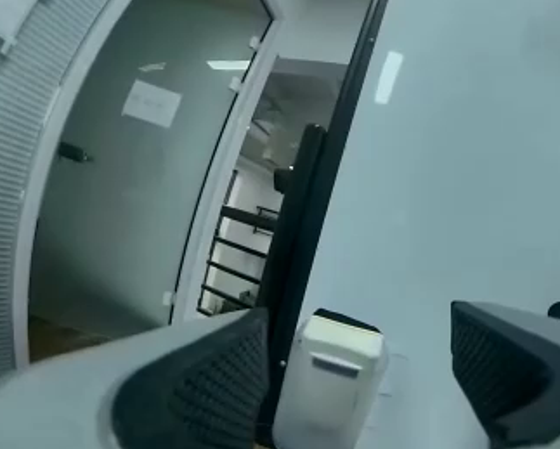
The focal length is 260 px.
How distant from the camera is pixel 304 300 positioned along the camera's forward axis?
0.238m

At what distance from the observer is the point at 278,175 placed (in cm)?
24.3

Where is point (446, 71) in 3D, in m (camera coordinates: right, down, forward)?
(0.163, -0.155, 0.200)

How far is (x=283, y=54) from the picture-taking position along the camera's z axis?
1626 millimetres

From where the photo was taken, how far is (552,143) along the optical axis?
6.47 inches

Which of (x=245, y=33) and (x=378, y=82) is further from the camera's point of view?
(x=245, y=33)

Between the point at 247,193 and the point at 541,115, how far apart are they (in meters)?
2.925

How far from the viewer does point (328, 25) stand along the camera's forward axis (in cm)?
150.3

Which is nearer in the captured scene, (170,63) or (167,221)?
(170,63)

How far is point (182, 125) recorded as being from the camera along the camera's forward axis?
1.408 metres

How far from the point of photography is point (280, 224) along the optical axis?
232 mm

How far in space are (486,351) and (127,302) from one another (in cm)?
176.7

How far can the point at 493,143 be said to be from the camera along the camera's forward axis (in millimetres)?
187

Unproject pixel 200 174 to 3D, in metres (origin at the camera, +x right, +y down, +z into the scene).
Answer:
(-0.497, -0.299, 1.629)

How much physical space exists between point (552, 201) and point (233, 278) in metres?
2.215

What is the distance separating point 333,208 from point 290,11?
1914mm

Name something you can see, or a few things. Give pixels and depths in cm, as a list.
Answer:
- box (332, 383): 16.4 cm

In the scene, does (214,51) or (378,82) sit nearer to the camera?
(378,82)
